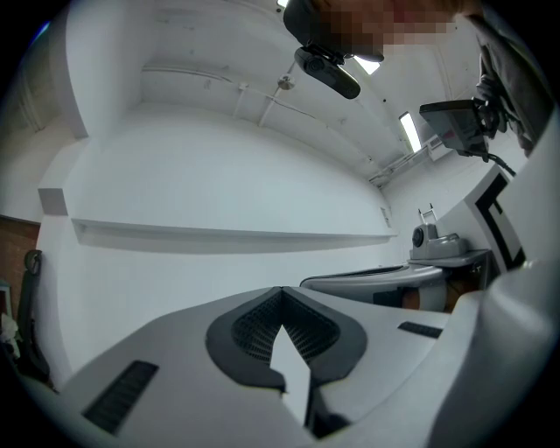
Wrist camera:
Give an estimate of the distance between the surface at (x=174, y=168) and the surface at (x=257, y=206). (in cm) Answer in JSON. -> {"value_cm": 75}
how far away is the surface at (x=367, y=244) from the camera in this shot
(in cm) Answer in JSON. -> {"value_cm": 200}
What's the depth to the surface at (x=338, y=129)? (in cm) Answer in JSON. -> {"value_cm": 168}
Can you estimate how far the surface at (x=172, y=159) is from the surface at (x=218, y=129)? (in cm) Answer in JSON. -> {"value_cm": 64}
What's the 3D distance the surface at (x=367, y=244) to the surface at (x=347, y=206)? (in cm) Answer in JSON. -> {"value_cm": 81}
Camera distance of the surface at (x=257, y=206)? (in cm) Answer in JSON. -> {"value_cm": 109}
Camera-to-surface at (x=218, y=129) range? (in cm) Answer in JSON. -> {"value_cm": 119}
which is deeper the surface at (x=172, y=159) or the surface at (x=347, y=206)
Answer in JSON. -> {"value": "surface at (x=347, y=206)"}
